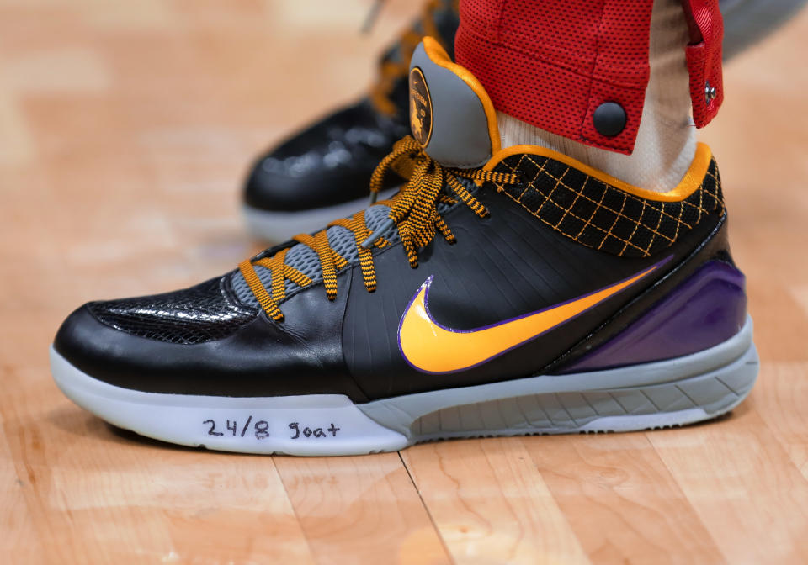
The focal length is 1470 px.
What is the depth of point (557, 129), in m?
0.63
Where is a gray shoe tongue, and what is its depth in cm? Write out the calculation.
Position in the image: (440, 135)
Opposite edges: (256, 304), (478, 82)
Size in pixels = √((478 - 256)² + (304 - 82)²) = 314 px
Physical size ≈ 13.8 cm
Distance = focal length · physical size / size in pixels = 1470 · 13.8 / 314 = 64.6 cm
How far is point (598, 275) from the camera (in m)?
0.66
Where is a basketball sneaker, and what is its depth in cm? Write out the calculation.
Position in the image: (439, 305)
Opposite edges: (55, 371), (732, 260)
Size in pixels = √((732 - 55)² + (371 - 260)²) = 686 px
Physical size ≈ 31.1 cm
Distance = focal length · physical size / size in pixels = 1470 · 31.1 / 686 = 66.6 cm
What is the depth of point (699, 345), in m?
0.68
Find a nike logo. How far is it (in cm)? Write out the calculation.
Position in the image: (489, 338)
Opposite edges: (401, 351), (668, 257)
Size in pixels = √((668 - 401)² + (351 - 257)²) = 283 px
Physical size ≈ 12.7 cm
Distance = focal length · physical size / size in pixels = 1470 · 12.7 / 283 = 66.0 cm
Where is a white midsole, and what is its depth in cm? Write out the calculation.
Position in the image: (424, 410)
Opposite edges: (81, 405), (747, 390)
Size in pixels = √((747 - 81)² + (405 - 390)²) = 666 px
Physical size ≈ 30.6 cm
Distance = focal length · physical size / size in pixels = 1470 · 30.6 / 666 = 67.5 cm
